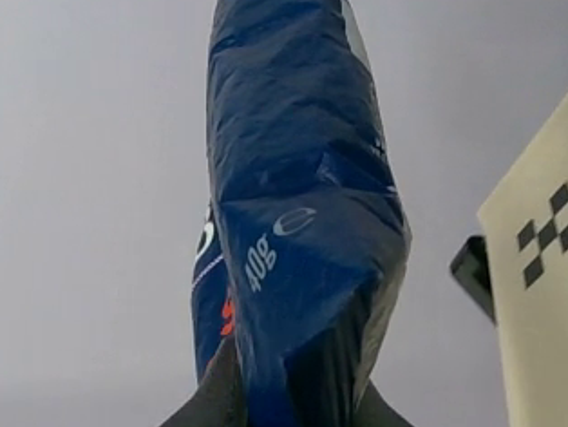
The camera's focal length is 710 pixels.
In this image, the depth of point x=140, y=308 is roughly 0.590 m.
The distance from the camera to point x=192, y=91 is 0.466 m.
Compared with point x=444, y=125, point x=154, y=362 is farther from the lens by 0.176 m.
